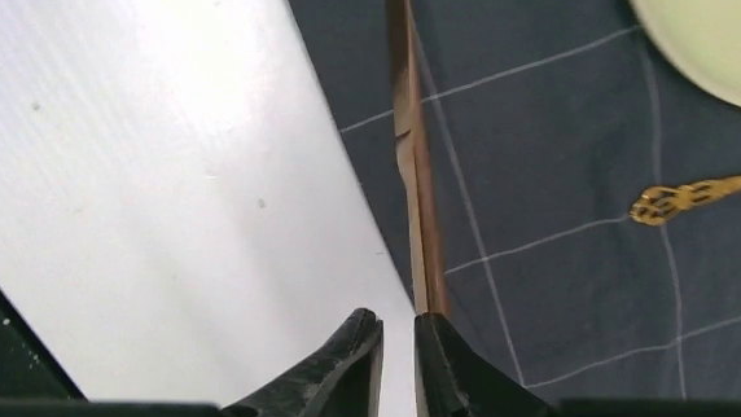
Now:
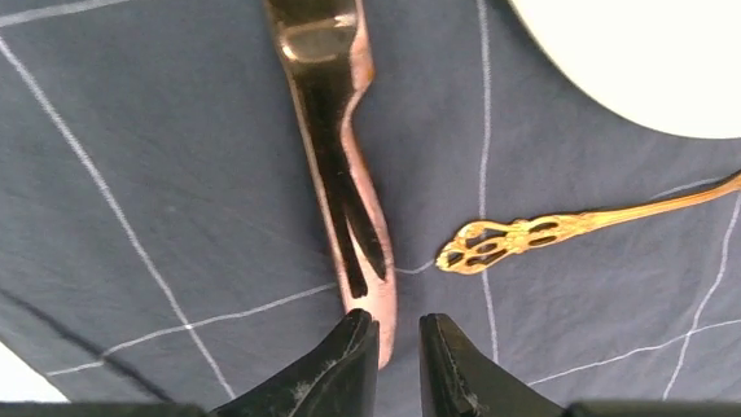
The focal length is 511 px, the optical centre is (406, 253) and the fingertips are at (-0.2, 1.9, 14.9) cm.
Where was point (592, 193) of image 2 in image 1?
[733, 163]
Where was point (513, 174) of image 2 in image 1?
[676, 153]
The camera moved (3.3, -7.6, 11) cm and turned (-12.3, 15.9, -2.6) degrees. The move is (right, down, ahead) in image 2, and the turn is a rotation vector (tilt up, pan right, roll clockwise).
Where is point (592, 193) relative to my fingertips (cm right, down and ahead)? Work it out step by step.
Match in image 1: (733, 163)
Lens distortion: small
Corrected for the turn = (733, 163) rotated by (12.3, -15.9, 2.6) degrees = (577, 74)
Disparity in y = 74 − 193 = -119 px
Pixels from centre = 74 − 253 = -179 px
Depth = (focal length × move down − pixels from centre × move ahead) ÷ disparity = (511 × (-7.6) − (-179) × 11) ÷ (-119) = (-3883.6 − (-1969)) ÷ (-119) = -1914.6 ÷ (-119) = 16.1 cm
Right of the camera = (x − centre x) × depth ÷ focal length = (592 − 406) × 16.1 ÷ 511 = 5.9 cm
Down from the camera = (y − centre y) × depth ÷ focal length = (193 − 253) × 16.1 ÷ 511 = -1.9 cm
Offset = (right, down, depth) − fingertips = (5.9, -1.9, 16.1) − (-0.2, 1.9, 14.9) = (6.1, -3.8, 1.2) cm
Between the fingers? no
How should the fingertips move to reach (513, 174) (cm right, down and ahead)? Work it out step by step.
Match in image 1: (676, 153)
Lens distortion: small
Corrected for the turn = (676, 153) rotated by (12.3, -15.9, 2.6) degrees = (531, 58)
Disparity in y = 58 − 174 = -116 px
Pixels from centre = 58 − 253 = -195 px
Depth = (focal length × move down − pixels from centre × move ahead) ÷ disparity = (511 × (-7.6) − (-195) × 11) ÷ (-116) = (-3883.6 − (-2145)) ÷ (-116) = -1738.6 ÷ (-116) = 15.0 cm
Right of the camera = (x − centre x) × depth ÷ focal length = (513 − 406) × 15.0 ÷ 511 = 3.1 cm
Down from the camera = (y − centre y) × depth ÷ focal length = (174 − 253) × 15.0 ÷ 511 = -2.3 cm
Offset = (right, down, depth) − fingertips = (3.1, -2.3, 15.0) − (-0.2, 1.9, 14.9) = (3.3, -4.2, 0.1) cm
Between the fingers? no
